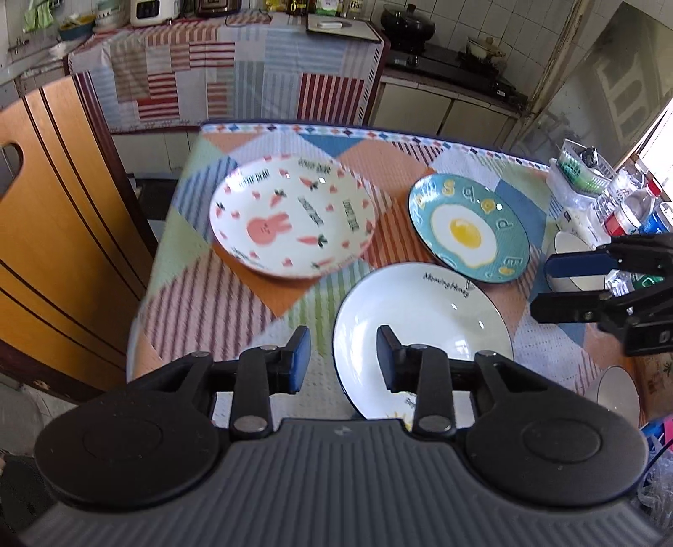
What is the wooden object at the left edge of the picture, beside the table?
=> It is a wooden chair.
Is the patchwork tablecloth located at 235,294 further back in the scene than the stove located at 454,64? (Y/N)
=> N
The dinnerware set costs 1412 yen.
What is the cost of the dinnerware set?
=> The dinnerware set costs 1412 yen.
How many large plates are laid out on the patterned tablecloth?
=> Three plates
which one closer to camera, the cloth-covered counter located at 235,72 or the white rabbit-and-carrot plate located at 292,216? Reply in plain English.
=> Between the white rabbit-and-carrot plate located at 292,216 and the cloth-covered counter located at 235,72, the nearer to the camera turns out to be the white rabbit-and-carrot plate.
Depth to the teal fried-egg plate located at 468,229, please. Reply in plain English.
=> The distance between the lens and the teal fried-egg plate located at 468,229 is 432 mm.
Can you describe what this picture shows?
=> A robot's black grippers are in front of a kitchen table with a patchwork-style cloth and decorated dishes, with a counter and stove behind it.
